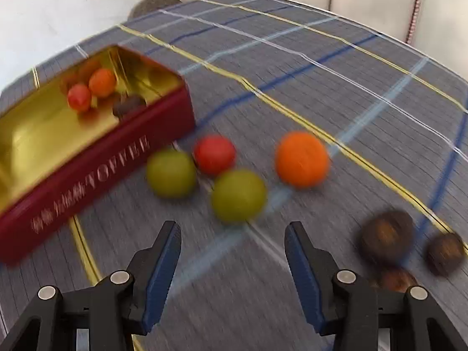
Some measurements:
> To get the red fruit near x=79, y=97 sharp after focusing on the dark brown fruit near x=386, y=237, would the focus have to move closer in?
no
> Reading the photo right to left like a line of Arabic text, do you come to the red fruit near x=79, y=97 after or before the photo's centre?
after
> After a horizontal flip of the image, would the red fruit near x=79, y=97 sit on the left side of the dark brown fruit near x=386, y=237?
no
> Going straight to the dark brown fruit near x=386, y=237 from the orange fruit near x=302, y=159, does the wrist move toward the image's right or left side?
right
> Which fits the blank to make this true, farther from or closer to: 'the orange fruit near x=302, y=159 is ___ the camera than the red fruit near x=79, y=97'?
closer to
